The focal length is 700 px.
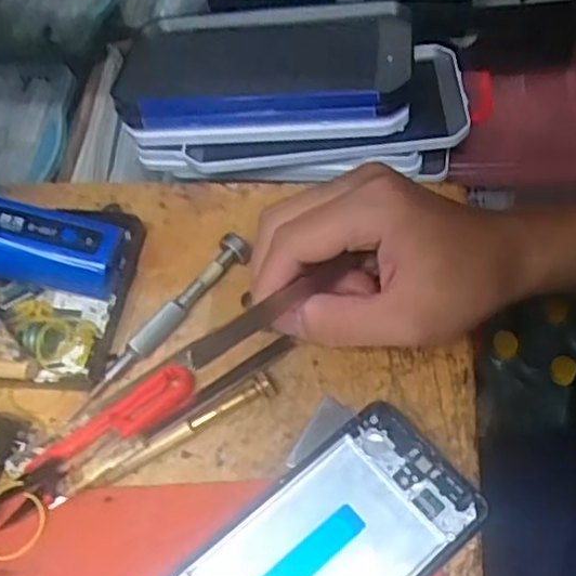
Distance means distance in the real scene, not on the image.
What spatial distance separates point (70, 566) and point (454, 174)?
0.308 meters

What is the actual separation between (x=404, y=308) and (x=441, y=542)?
0.336ft

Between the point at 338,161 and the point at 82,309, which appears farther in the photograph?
the point at 338,161

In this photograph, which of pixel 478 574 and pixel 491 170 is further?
pixel 491 170

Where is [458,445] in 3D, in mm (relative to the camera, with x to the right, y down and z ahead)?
(81, 75, 319)

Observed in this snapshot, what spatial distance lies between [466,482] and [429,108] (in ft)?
0.788

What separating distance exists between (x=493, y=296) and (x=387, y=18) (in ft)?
0.705

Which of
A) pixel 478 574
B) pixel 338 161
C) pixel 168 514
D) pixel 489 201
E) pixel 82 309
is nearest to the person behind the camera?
pixel 478 574

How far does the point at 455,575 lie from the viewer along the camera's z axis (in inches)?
11.31

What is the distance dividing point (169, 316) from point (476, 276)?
159 mm

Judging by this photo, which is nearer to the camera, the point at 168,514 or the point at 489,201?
the point at 168,514

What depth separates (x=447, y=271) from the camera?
0.305 meters

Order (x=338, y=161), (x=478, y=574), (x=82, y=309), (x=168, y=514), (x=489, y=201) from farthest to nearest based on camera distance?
(x=489, y=201)
(x=338, y=161)
(x=82, y=309)
(x=168, y=514)
(x=478, y=574)

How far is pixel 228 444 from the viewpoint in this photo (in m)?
0.340

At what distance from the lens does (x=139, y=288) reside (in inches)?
15.56

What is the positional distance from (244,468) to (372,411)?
0.216 ft

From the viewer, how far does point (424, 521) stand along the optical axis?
29.2 centimetres

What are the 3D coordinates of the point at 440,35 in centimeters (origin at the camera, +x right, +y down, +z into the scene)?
(10.5, -17.0, 47.2)

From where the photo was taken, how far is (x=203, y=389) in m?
0.351

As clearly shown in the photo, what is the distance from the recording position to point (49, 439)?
0.351m

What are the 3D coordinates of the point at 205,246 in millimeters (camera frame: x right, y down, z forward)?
(-42, -22, 400)

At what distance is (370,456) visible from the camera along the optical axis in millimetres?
312

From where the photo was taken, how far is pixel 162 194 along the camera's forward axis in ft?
1.402
